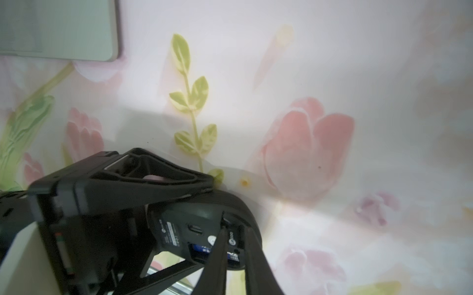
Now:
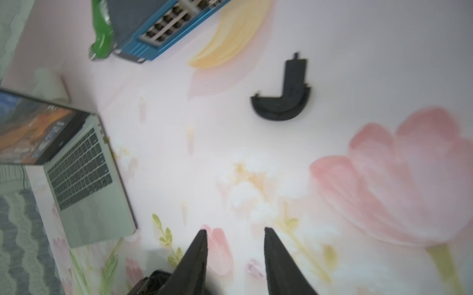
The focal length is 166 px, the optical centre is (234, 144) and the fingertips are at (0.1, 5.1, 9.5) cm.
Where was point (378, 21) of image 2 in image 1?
out of view
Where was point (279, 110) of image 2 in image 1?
out of view
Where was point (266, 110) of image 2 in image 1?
out of view
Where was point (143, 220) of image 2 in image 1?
[145, 44]
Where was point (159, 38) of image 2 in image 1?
out of view
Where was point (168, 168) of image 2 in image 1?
out of view
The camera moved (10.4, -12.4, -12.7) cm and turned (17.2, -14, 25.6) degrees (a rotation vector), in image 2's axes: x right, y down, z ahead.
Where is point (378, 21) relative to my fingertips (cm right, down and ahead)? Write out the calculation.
In image 1: out of view, so can't triangulate
Depth by eye ≈ 12.7 cm
Right of the camera ≈ 11.1 cm
Down from the camera ≈ -8.8 cm
Offset = (right, down, depth) - fingertips = (11.1, -8.8, 12.7) - (0.1, 5.1, 9.5) = (11.0, -13.9, 3.2) cm
Would the fingertips close on that exact spot? no
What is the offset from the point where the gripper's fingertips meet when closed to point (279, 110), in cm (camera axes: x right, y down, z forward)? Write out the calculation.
In image 1: out of view, so can't triangulate
Depth by eye ≈ 16.1 cm
Right of the camera ≈ 4.4 cm
Down from the camera ≈ -3.1 cm
Offset = (right, down, depth) - fingertips = (4.4, -3.1, 16.1) - (0.1, 5.1, 9.5) = (4.3, -8.2, 6.6) cm
Would the fingertips close on that exact spot? no
